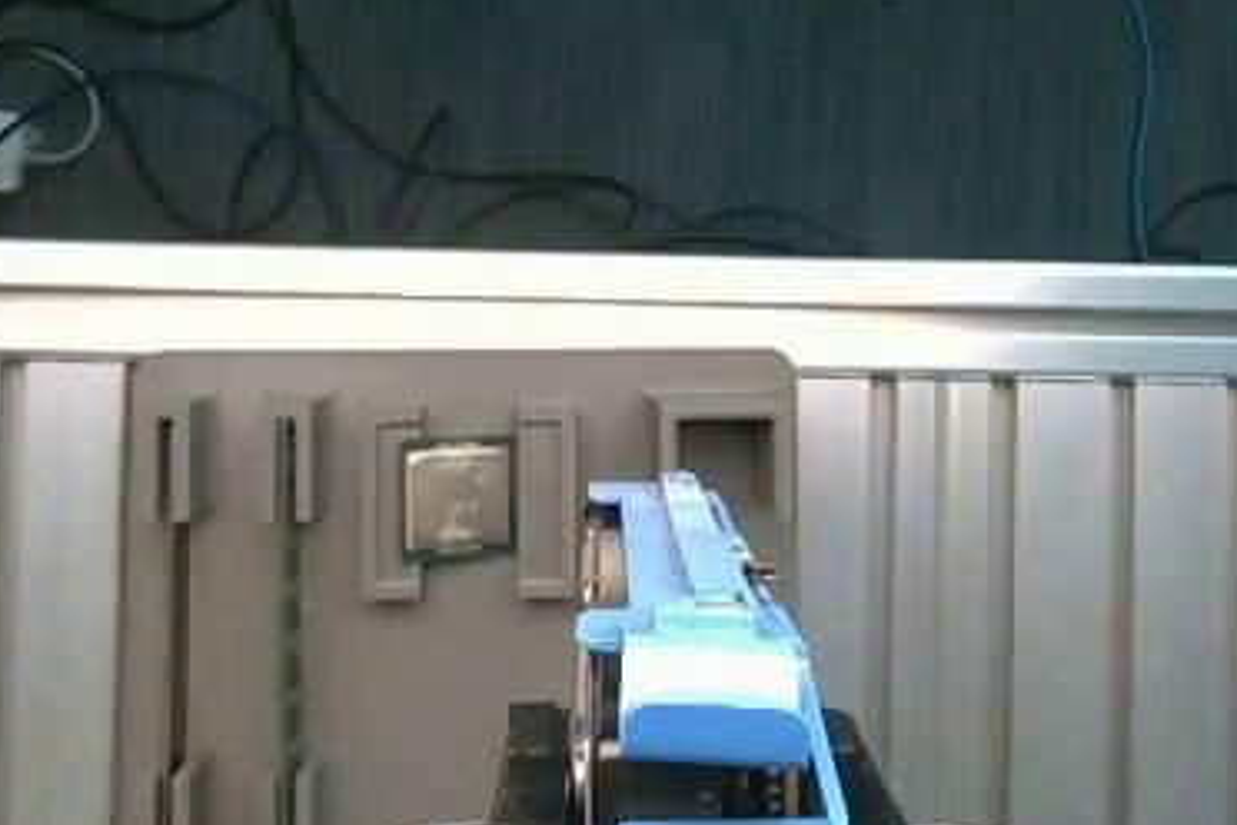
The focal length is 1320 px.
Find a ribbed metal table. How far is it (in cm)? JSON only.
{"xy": [1215, 696], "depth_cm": 42.7}
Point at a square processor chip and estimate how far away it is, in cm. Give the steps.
Position in the image: (457, 503)
Opposite edges: (455, 437), (455, 560)
Apparent span = 560 − 437 = 123 px
Real span ≈ 3.8 cm
Distance from the camera = focal length × real span ÷ apparent span = 1320 × 3.8 ÷ 123 = 40.8 cm
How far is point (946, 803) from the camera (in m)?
0.42
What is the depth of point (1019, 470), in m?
0.43
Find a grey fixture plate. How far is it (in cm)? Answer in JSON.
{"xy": [221, 696], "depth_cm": 40.5}
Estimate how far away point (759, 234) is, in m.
1.26
